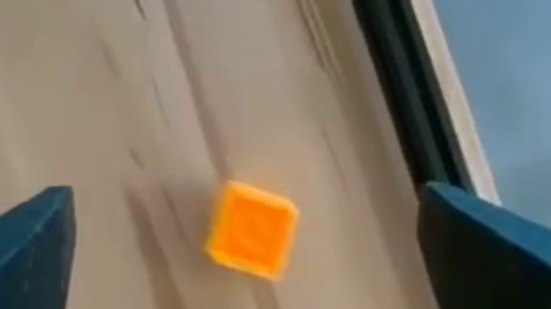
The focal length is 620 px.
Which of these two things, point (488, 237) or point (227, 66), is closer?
point (488, 237)

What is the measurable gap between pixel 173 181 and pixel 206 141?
0.081ft

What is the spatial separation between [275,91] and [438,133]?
0.287 feet

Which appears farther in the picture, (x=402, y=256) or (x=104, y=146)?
(x=402, y=256)

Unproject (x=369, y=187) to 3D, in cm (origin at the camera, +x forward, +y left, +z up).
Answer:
(32.0, -4.5, -1.6)

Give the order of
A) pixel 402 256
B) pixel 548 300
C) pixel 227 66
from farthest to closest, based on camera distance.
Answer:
1. pixel 402 256
2. pixel 227 66
3. pixel 548 300

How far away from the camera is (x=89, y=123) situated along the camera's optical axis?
0.906 feet

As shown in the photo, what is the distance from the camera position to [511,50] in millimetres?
1490

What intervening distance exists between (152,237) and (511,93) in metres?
1.349

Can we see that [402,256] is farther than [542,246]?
Yes

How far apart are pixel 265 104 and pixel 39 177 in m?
0.112

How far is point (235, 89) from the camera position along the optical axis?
29.9cm

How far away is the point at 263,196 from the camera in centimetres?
27.8

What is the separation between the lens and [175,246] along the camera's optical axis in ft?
0.939

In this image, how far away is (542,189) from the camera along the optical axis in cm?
150.0

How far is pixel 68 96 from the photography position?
273 millimetres

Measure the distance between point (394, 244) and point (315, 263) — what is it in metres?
0.043

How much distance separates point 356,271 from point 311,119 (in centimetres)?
7.7

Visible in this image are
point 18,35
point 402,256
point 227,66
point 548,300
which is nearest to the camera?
point 548,300

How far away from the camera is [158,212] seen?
28.4 cm

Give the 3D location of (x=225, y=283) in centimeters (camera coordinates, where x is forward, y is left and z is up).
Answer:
(29.3, 2.4, -5.9)

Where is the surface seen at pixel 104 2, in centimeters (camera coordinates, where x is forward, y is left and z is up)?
(28.1, 8.1, 7.1)

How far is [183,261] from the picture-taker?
0.287 meters
